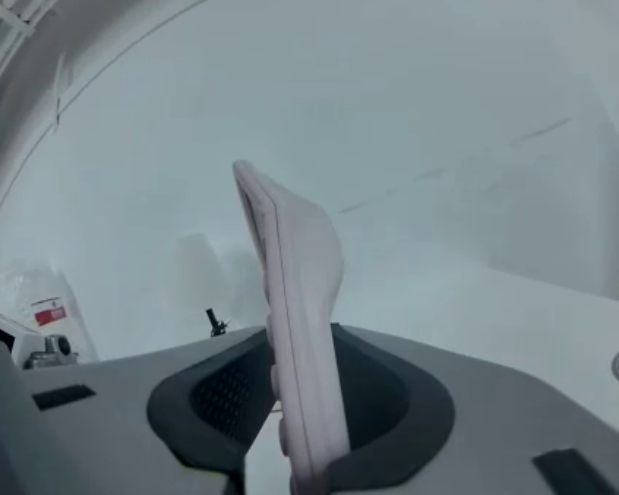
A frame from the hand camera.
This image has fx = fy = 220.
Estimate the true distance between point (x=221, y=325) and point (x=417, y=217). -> 563 mm.
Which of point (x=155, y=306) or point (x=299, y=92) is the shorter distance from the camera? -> Point (x=299, y=92).
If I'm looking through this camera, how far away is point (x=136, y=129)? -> 606 mm.
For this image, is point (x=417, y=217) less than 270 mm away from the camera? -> No.
